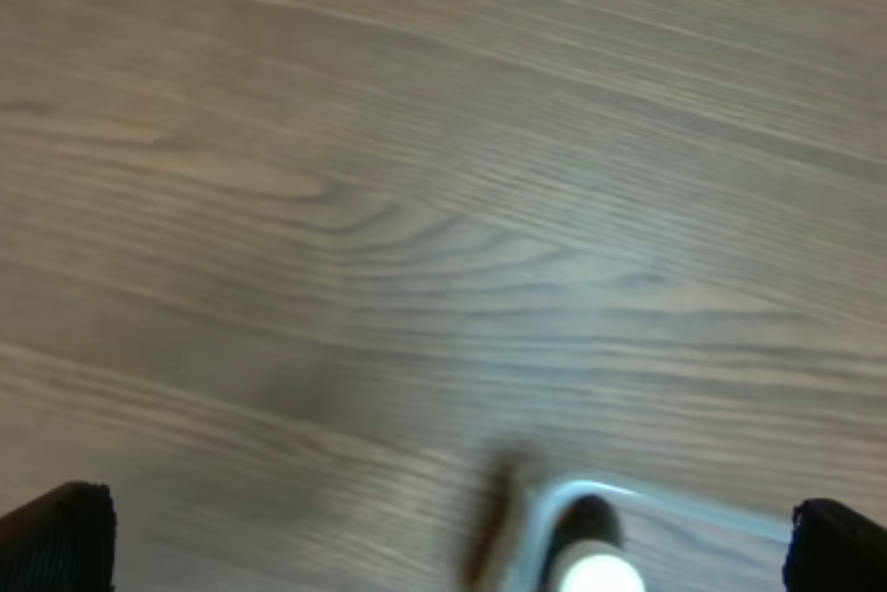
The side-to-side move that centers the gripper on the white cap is 5.4 cm to the right.
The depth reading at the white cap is 27.1 cm.
